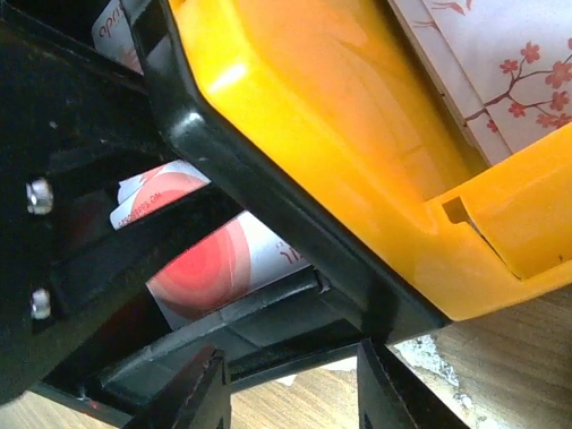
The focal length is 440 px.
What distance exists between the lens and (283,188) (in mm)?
65

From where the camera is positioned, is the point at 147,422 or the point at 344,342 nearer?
the point at 147,422

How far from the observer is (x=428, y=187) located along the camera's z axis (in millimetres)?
77

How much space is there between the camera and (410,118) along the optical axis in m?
0.089

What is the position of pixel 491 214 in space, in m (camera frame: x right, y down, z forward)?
(0.031, 0.000, 0.067)

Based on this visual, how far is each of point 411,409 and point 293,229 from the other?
0.032 m

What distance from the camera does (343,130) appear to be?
6.3 cm

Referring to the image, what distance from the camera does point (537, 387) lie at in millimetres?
102

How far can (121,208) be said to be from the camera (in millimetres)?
171

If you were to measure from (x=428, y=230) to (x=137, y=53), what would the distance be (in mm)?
52

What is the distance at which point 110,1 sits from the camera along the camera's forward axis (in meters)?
0.183

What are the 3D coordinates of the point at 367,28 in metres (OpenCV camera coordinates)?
(0.017, -0.039, 0.093)

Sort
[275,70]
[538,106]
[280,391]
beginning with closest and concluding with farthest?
[275,70], [538,106], [280,391]

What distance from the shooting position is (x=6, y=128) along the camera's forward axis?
6.2cm

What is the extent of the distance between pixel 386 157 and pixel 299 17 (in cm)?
2.6

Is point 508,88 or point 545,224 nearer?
point 545,224

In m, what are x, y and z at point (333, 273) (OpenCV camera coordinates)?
(0.008, 0.010, 0.078)

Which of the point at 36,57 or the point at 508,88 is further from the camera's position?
the point at 508,88

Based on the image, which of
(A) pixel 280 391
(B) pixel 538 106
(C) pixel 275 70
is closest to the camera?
(C) pixel 275 70

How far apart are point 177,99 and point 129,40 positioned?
132 millimetres

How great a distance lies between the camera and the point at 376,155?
0.220ft

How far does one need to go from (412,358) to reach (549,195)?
7.1cm

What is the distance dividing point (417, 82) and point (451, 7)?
17 millimetres
